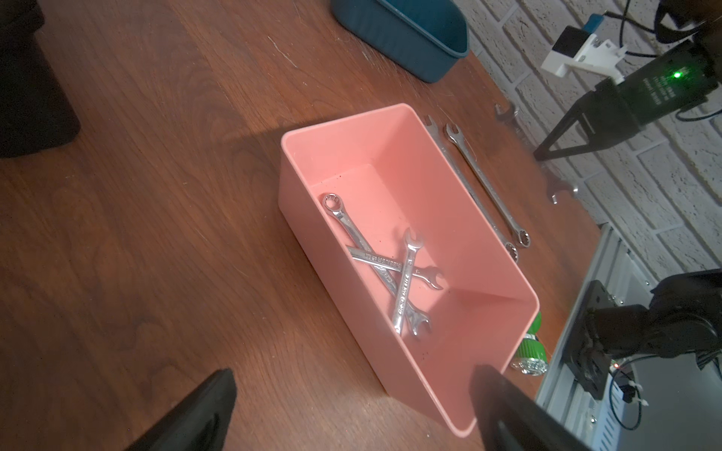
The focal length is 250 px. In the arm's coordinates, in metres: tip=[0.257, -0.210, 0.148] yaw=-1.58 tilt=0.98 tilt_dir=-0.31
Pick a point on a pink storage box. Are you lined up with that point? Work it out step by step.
Pink storage box: pixel (450, 203)
Going straight down, the gripper lands at: (289, 363)
Offset right in the picture ≈ 0.144 m
Offset up in the picture ≈ 0.143 m
Picture right, in the arm's axes = (cos(yaw), sin(yaw)) = (cos(-1.58), sin(-1.58)) = (-0.009, -1.000)
Picture up, in the arm's axes = (-sin(yaw), cos(yaw)) = (1.000, -0.009)
Move = offset right * picture right + offset up * picture up = 0.144 * (-0.009, -1.000) + 0.143 * (1.000, -0.009) = (0.142, -0.145) m
Goal = tip + move = (0.257, -0.210) + (0.142, -0.145) = (0.399, -0.355) m
Length of the move = sqrt(0.142^2 + (-0.145)^2) = 0.203 m
Lined up (within 0.02 m)? 0.203 >= 0.02, so no
